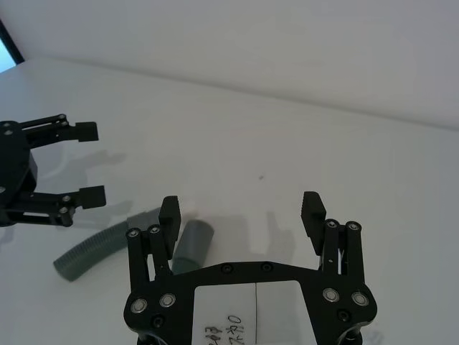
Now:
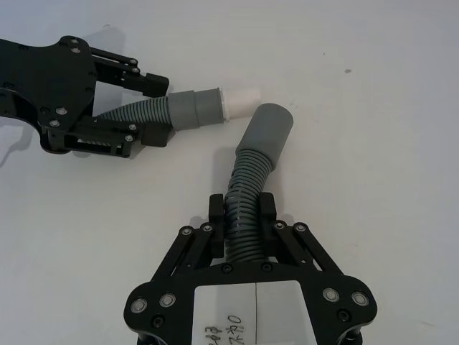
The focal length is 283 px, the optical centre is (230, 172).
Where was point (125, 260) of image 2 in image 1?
out of view
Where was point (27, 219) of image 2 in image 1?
out of view
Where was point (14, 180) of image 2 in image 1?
out of view
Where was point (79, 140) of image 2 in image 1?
moved
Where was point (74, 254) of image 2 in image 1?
out of view
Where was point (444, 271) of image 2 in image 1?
out of view
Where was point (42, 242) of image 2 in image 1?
out of view
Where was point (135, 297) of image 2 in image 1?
on the gripper
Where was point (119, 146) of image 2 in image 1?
moved
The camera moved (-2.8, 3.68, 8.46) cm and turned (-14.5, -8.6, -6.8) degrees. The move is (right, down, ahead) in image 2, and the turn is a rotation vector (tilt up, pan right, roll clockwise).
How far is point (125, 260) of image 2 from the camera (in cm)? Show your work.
In image 1: out of view, so can't triangulate
Depth by eye ≈ 16.8 cm
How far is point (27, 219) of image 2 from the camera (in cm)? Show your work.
In image 1: out of view, so can't triangulate
Depth by eye ≈ 18.8 cm
